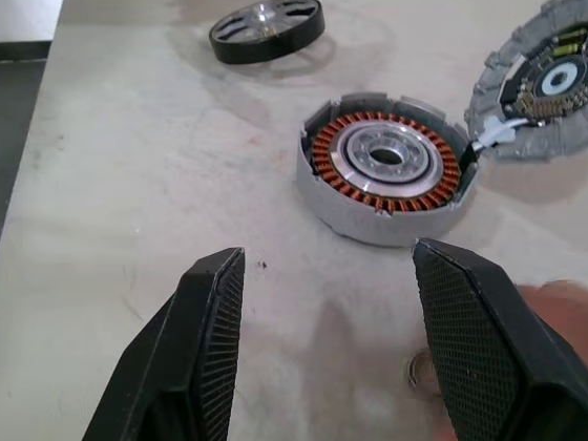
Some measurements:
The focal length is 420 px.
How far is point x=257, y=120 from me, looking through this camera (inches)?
Around 10.3 in.
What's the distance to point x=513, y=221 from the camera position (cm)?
Close to 21.5 cm.
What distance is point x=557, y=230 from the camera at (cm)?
The depth is 21.1 cm.
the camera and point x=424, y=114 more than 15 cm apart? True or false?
True.
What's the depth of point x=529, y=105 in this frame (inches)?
Looks like 8.3 in.
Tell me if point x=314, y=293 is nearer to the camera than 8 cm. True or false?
False.
